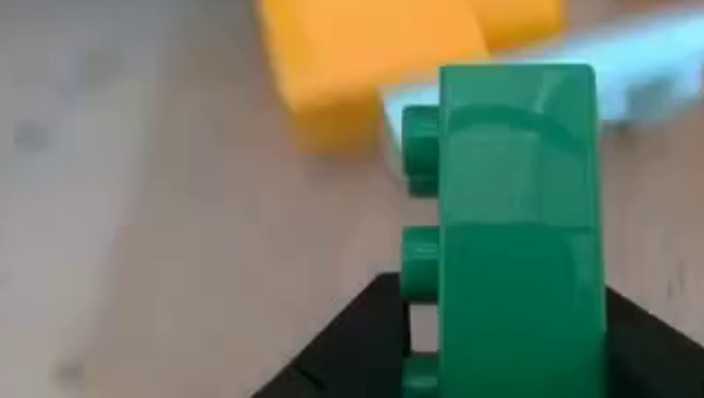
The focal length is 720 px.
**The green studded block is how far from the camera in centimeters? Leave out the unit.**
8.4

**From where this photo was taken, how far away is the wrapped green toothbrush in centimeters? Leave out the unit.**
no wrapped green toothbrush in this image

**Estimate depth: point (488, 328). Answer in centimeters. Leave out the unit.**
8.4

